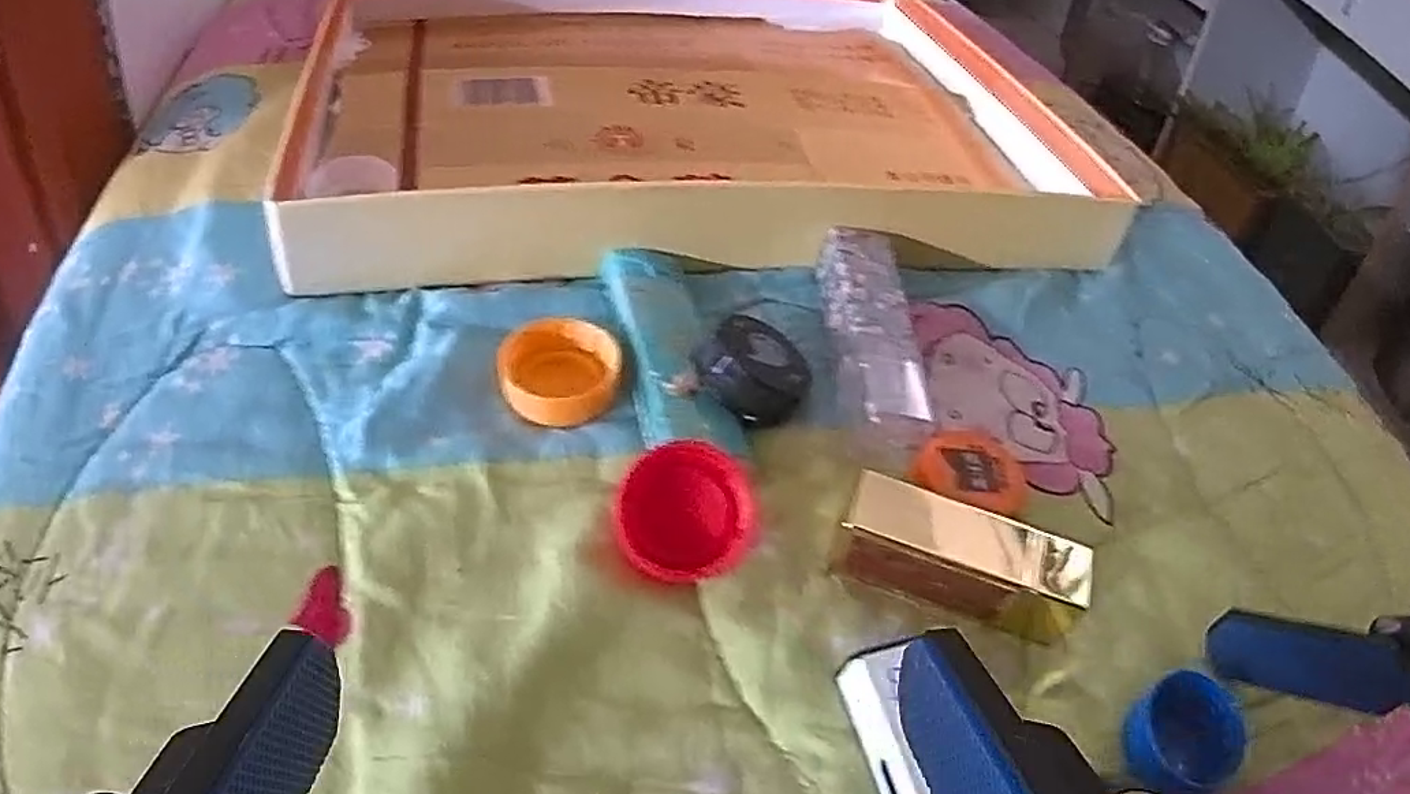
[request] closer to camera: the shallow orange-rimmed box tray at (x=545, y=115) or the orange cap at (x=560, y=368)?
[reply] The orange cap.
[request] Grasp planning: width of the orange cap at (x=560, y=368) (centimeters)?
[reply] 3.2 centimeters.
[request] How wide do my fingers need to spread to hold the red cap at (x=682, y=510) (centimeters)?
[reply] 3.1 centimeters.
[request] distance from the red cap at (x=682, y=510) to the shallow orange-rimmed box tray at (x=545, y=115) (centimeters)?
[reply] 19.0 centimeters.
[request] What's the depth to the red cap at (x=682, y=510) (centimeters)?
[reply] 18.7 centimeters.
